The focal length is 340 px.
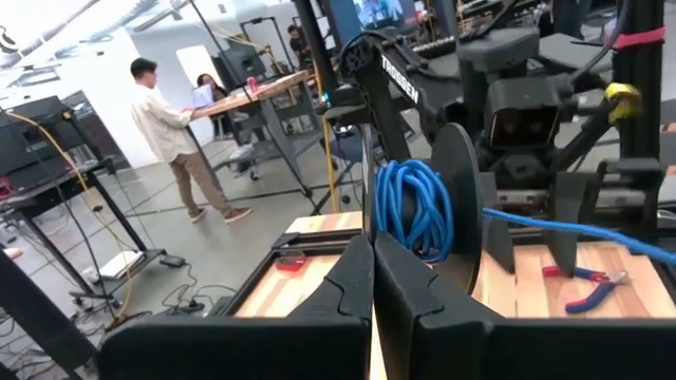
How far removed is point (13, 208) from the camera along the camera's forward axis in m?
2.079

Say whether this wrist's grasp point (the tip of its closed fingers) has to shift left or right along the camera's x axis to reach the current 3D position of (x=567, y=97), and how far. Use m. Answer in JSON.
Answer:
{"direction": "right", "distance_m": 0.155}

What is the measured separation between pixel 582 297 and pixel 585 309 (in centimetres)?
2.4

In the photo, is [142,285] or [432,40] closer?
[432,40]

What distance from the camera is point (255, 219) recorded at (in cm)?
304.3

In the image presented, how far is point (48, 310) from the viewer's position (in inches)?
60.18

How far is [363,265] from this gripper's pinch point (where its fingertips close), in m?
0.030

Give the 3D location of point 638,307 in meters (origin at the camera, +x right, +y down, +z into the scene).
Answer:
(0.388, 0.149, 0.441)

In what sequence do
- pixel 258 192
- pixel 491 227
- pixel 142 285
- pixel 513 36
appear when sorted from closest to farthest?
pixel 491 227, pixel 513 36, pixel 142 285, pixel 258 192

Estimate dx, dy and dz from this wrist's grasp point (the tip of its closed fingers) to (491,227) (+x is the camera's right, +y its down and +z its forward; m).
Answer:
(0.096, 0.005, 0.129)

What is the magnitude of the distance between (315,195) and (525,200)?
271.5cm

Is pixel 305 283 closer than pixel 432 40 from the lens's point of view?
Yes

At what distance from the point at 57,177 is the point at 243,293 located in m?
2.168

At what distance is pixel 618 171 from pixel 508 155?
0.254 ft

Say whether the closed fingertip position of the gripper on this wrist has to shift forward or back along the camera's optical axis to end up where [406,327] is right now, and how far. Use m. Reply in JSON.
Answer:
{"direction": "back", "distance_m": 0.042}

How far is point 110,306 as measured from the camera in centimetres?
245.7

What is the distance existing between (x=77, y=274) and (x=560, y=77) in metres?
3.149

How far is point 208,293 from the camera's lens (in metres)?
2.230

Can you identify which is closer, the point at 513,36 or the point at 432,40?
the point at 513,36

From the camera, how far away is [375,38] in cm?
49.4

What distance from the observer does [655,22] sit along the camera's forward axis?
1.310 ft

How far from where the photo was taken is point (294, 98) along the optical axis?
3356 millimetres

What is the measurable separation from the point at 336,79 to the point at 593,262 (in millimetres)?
825

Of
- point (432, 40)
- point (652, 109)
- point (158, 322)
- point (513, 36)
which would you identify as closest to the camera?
point (158, 322)

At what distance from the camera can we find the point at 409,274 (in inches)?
2.95

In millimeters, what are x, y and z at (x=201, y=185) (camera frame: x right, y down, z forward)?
(-1273, -73, 3115)

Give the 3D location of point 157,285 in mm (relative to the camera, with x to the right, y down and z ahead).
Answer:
(-1377, 695, 2558)
